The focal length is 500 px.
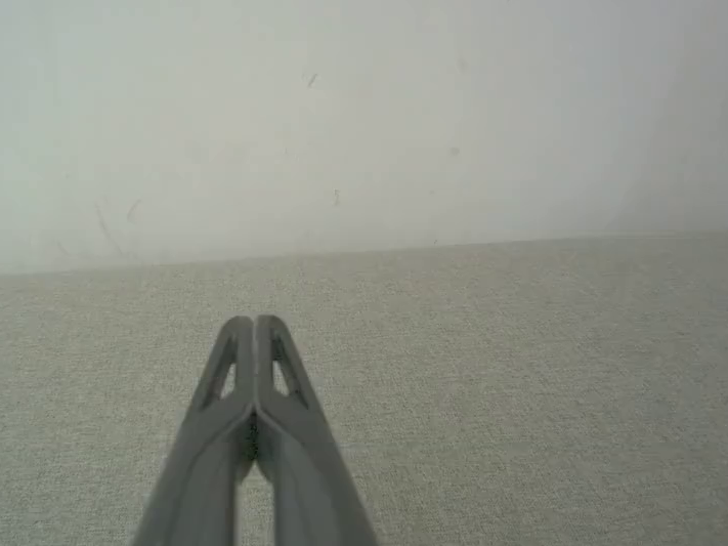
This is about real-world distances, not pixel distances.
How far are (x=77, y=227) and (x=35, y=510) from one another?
0.39 m

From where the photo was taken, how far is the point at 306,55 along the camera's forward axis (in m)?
0.47

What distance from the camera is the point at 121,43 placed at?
429mm

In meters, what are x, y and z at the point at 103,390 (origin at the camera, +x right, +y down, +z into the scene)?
(-0.155, 0.071, 0.283)

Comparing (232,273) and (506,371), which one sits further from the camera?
(232,273)

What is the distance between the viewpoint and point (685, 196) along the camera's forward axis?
67.0 cm

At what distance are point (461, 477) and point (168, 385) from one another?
167mm

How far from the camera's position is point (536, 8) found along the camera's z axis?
0.50 m

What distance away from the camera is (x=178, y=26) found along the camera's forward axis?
1.420 ft

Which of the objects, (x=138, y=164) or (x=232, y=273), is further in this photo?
(x=138, y=164)

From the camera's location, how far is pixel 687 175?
653mm

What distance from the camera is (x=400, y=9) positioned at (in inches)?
18.53

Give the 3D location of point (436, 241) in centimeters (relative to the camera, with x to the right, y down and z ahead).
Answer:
(8.4, -3.8, 63.4)

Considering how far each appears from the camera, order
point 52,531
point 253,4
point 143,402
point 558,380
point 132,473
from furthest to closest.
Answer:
point 253,4 → point 558,380 → point 143,402 → point 132,473 → point 52,531

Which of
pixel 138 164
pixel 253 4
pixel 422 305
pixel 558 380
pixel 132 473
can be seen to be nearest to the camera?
pixel 132 473

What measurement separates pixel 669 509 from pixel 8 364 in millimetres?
372

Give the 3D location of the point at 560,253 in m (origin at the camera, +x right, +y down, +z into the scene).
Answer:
(0.158, -0.016, 0.448)

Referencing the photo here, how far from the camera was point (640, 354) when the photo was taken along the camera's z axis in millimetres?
336

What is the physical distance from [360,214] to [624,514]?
40.5cm

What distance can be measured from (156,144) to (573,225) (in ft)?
1.63

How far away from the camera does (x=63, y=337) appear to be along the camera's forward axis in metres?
0.33

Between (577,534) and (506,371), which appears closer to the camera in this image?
(577,534)

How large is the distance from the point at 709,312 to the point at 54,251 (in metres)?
0.61
